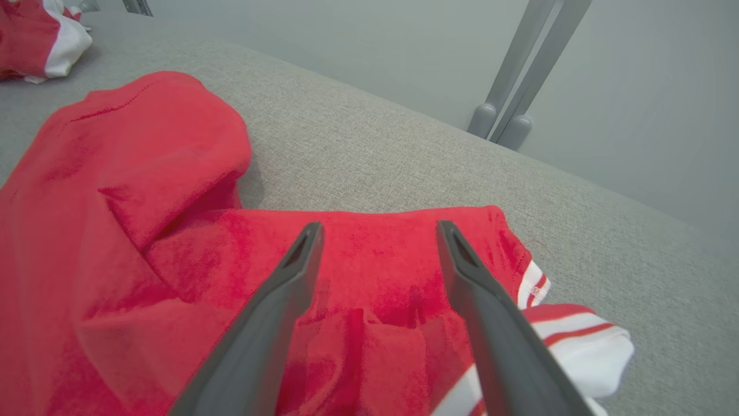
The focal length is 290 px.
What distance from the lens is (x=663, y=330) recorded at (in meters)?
0.172

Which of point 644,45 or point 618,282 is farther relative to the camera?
point 644,45

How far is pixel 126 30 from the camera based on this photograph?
34.2 cm

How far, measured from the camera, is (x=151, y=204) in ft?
0.402

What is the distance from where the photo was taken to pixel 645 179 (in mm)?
484

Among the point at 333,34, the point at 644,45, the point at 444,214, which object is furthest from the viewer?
the point at 333,34

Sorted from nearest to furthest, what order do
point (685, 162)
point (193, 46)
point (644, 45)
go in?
point (193, 46), point (644, 45), point (685, 162)

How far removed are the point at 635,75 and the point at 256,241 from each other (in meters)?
0.560

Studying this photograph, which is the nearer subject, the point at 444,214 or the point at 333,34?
the point at 444,214

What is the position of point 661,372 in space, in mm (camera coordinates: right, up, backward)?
(171, -96, -156)

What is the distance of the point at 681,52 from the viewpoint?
1.172ft

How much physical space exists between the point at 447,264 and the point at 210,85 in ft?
0.949

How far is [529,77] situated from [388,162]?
399 millimetres

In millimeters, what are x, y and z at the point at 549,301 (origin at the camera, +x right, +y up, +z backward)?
(112, -58, -174)

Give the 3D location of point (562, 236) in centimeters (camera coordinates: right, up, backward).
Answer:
(14.4, -2.1, -20.9)

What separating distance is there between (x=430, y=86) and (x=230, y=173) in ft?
1.661

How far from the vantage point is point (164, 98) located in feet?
0.656

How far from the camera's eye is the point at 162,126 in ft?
0.593

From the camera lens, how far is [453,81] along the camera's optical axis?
53.7 centimetres

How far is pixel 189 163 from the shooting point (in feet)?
0.462

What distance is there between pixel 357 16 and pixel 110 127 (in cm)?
48.9

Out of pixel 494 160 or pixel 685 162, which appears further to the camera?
pixel 685 162

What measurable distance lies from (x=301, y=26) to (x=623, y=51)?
1.880 feet
